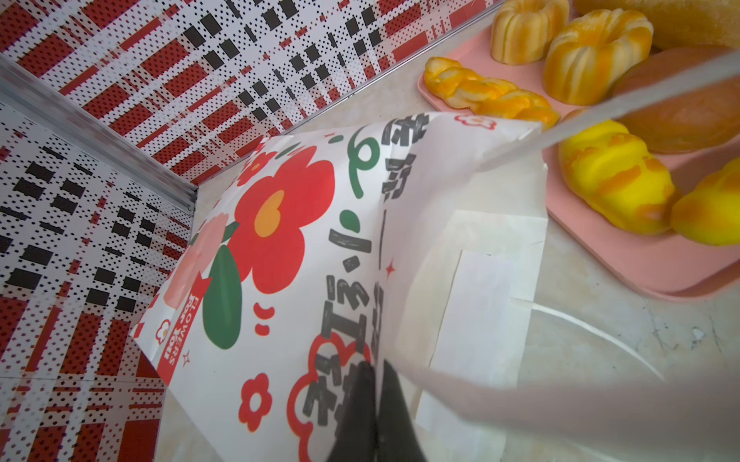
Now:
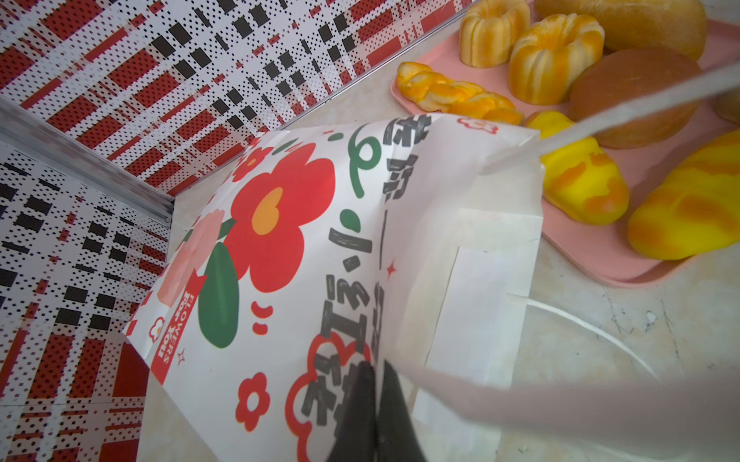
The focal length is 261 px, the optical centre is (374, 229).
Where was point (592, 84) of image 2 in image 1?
[639, 84]
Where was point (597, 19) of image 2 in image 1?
[646, 15]
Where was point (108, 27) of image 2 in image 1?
[143, 17]
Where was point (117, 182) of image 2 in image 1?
[145, 169]
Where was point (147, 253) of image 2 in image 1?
[170, 239]
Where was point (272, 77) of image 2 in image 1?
[297, 70]
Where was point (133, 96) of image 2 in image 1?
[164, 85]
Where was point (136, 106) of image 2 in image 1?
[166, 95]
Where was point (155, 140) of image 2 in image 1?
[182, 129]
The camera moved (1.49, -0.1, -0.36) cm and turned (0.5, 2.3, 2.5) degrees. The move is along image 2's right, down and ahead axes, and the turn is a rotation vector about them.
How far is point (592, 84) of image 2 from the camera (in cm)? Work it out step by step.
Match in image 1: (639, 84)
Lens distortion: small, but non-square pixels can throw off triangulation
Estimated depth ≈ 23.9 cm
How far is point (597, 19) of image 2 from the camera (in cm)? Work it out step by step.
Match in image 1: (646, 15)
Lens distortion: small, but non-square pixels can throw off triangulation
Estimated depth ≈ 27.6 cm
